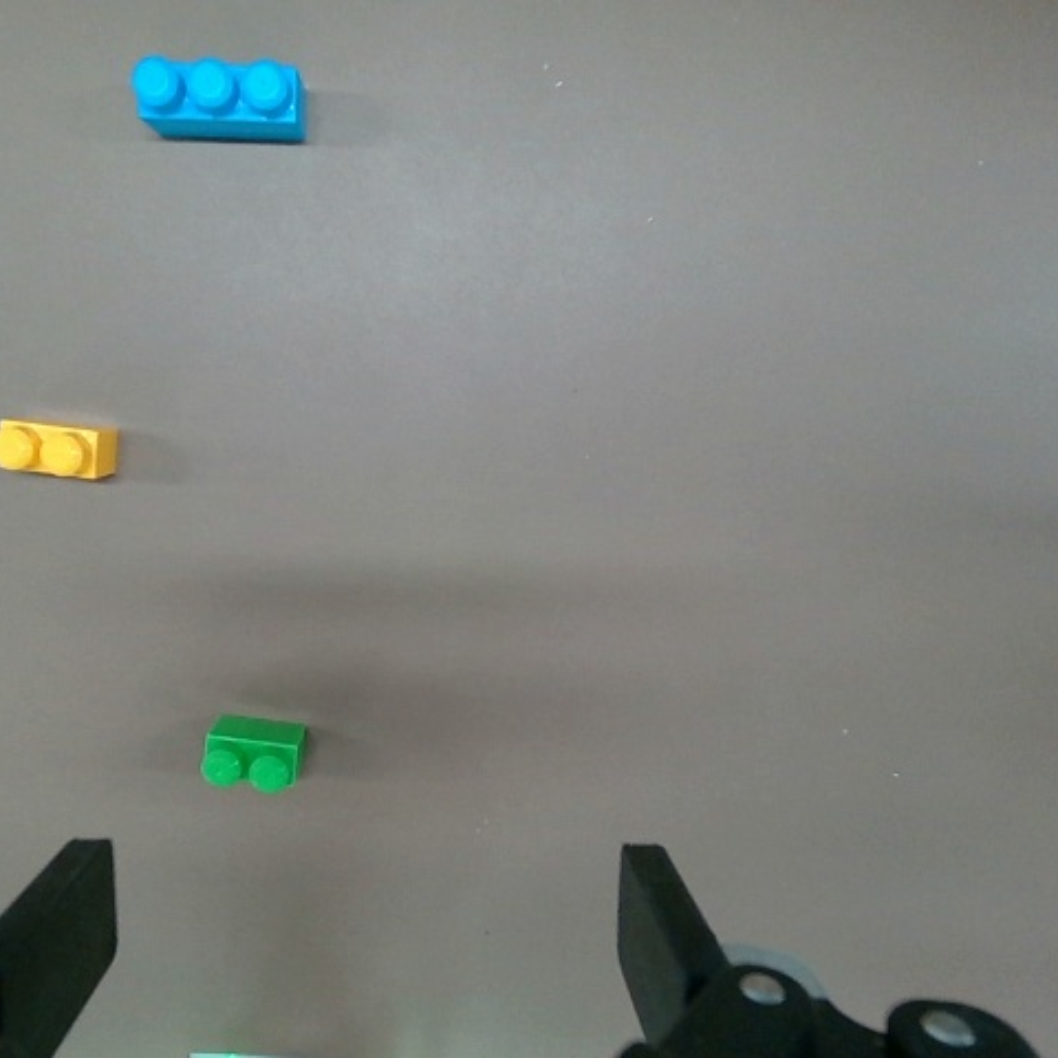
What distance separates the blue three-stud brick near x=219, y=95 from the camera?
Options: 0.493 meters | 0.284 meters
0.493 meters
Along the viewing direction, how far away is the yellow block near x=54, y=448?
Options: 0.194 meters | 0.531 meters | 0.321 meters
0.531 meters
How wide is the green two-stud brick near x=254, y=752 where the fingers would close on it?
Options: 0.130 meters | 0.068 meters
0.068 meters
Find the depth of the green two-stud brick near x=254, y=752.
Options: 0.579 meters | 0.822 meters
0.579 meters
